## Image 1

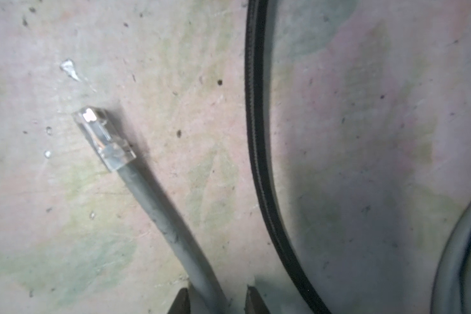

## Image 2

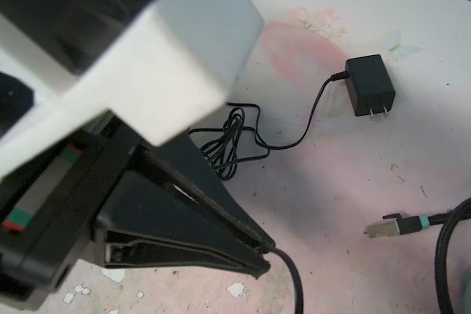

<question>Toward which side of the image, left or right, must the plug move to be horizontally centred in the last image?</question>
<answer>left</answer>
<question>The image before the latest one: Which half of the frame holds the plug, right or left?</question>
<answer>left</answer>
